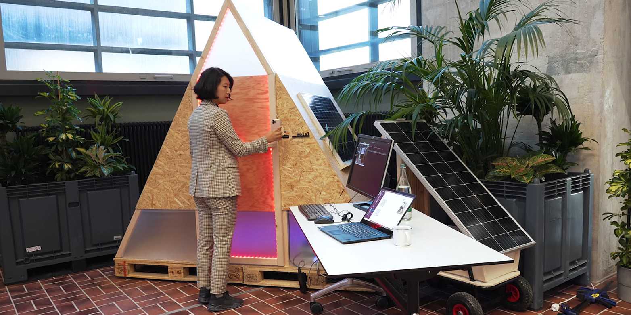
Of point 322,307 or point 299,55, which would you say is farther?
point 299,55

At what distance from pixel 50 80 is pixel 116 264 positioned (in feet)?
6.59

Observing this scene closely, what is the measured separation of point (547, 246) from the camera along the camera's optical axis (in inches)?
122

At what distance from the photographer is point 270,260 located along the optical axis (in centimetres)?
368

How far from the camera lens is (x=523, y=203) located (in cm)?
303

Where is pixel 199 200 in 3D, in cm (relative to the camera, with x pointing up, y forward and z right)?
(-32, 330, -87)

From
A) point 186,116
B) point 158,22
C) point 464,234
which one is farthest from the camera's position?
point 158,22

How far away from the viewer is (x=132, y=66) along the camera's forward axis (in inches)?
220

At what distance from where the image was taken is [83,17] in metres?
5.26

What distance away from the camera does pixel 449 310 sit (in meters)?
2.74

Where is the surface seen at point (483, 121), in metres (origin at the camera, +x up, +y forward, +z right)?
(0.26, 3.21, 1.22)

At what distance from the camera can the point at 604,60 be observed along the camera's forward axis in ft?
10.9

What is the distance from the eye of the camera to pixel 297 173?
355 cm

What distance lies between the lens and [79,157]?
14.3 ft

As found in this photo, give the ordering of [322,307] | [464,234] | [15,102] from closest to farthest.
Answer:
[464,234], [322,307], [15,102]

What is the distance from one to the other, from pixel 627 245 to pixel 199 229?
10.4 ft

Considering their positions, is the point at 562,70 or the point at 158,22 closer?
the point at 562,70

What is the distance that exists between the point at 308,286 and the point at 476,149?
170 cm

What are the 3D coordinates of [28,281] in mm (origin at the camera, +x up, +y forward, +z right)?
(-1133, 4039, -2621)

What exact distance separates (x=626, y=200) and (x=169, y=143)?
3566mm

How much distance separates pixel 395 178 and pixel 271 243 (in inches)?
58.3

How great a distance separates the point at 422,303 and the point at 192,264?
1.95m
